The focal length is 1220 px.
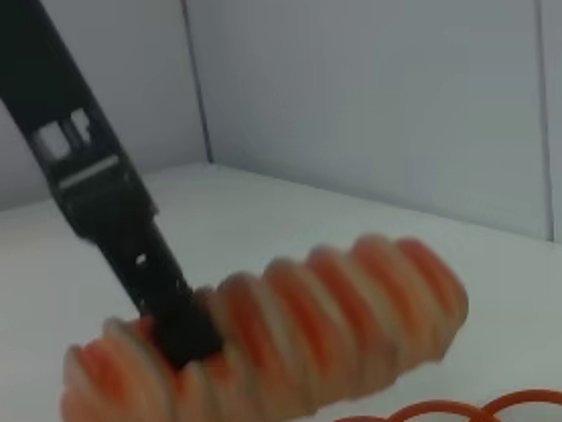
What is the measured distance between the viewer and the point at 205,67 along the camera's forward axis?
39.92 inches

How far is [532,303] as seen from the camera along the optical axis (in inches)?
23.76

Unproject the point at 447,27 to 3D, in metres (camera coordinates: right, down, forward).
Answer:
(0.098, -0.108, 0.730)

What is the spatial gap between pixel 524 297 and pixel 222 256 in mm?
219

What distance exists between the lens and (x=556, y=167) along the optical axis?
676 millimetres

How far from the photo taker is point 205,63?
1013mm

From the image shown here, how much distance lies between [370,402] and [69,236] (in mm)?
398

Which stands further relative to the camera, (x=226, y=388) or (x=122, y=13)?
(x=122, y=13)

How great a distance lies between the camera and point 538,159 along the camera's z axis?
688 millimetres

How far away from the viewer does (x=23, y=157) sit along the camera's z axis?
988 mm

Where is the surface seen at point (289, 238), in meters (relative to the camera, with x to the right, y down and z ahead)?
(0.005, 0.017, 0.784)

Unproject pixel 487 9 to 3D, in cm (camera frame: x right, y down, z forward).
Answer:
(11.6, -11.3, 69.3)

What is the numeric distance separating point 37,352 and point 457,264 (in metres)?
0.23

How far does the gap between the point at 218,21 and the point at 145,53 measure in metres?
0.08

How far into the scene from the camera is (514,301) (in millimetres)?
611

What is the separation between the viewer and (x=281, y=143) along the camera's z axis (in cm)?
94.0

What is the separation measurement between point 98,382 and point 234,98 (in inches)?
23.91

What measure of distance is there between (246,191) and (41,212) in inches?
6.02

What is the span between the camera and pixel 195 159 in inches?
41.75
